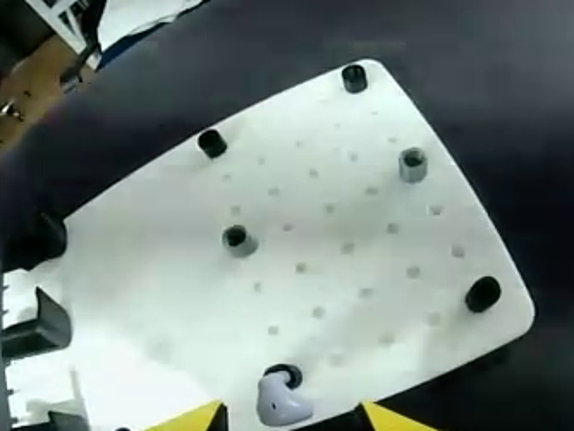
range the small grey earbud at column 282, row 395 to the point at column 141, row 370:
8.6 cm.
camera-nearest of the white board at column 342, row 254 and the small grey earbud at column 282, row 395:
The small grey earbud.
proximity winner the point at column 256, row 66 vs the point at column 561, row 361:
The point at column 561, row 361.
